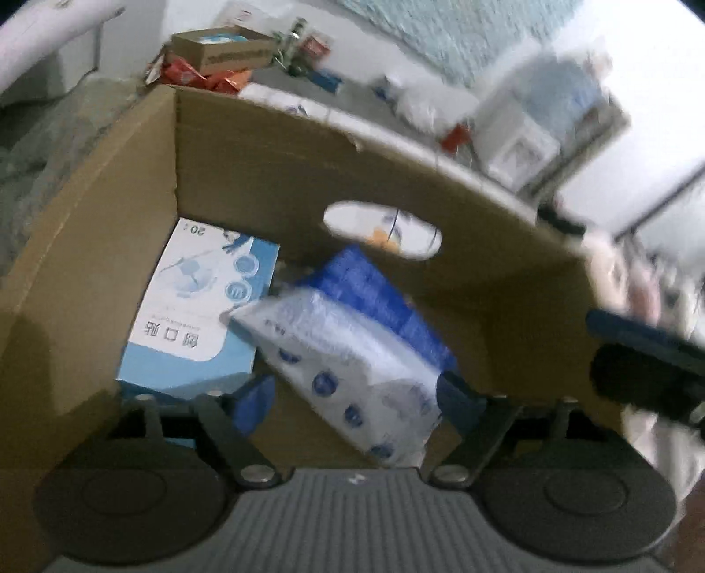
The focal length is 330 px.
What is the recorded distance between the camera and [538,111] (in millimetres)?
1221

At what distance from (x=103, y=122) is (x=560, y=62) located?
185.5 centimetres

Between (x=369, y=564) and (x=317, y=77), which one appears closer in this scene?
(x=369, y=564)

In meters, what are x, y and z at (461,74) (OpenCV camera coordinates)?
(0.502, -1.066, 1.274)

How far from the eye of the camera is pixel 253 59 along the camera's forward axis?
95.4 centimetres

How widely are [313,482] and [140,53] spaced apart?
4.656 ft

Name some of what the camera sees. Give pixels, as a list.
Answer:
- light blue carton (194, 309)
- open cardboard box (273, 168)

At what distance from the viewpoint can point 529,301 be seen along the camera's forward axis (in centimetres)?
24.5

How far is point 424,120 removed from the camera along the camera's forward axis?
135.8 cm

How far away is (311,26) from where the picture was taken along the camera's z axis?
3.688 ft

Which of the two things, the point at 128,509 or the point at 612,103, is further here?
the point at 612,103

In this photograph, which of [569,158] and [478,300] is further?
[569,158]

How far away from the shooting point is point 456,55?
1.195 m

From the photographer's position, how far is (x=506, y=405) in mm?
93

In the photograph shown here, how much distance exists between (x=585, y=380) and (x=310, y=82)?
4.773 ft

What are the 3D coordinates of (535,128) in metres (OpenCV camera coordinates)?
(0.829, -0.790, 1.245)

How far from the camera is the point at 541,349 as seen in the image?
22.1 centimetres

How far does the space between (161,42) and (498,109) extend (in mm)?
1561
